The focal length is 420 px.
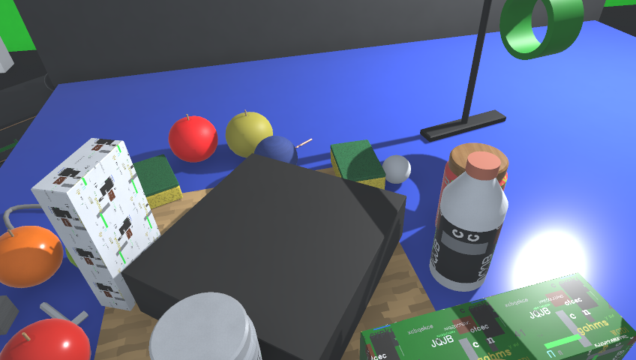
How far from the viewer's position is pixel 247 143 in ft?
2.141

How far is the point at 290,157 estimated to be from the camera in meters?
0.608

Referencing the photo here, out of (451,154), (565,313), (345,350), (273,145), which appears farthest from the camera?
(273,145)

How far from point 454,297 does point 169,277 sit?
307 millimetres

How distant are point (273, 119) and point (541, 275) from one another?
518 millimetres

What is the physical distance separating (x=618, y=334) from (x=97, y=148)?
0.495 m

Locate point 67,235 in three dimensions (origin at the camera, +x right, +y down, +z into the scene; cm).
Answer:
(-24.1, 5.4, 39.9)

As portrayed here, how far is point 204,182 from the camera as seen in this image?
649 millimetres

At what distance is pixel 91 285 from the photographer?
0.448m

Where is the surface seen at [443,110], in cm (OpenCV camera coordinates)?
(24.0, -13.3, 79.3)

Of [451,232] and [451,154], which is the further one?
[451,154]

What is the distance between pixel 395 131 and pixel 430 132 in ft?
0.201

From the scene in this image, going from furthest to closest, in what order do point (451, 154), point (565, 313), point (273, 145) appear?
point (273, 145)
point (451, 154)
point (565, 313)

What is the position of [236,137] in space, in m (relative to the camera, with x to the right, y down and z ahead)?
(-0.128, -0.067, 0.652)

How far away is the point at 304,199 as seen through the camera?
499mm

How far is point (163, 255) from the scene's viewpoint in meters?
0.438

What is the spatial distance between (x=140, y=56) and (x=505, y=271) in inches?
35.13

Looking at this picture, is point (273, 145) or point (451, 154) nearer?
point (451, 154)

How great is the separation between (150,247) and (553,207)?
0.519m

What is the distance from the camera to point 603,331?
13.46 inches

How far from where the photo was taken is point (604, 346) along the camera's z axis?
0.332m

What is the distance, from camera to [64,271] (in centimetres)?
51.8
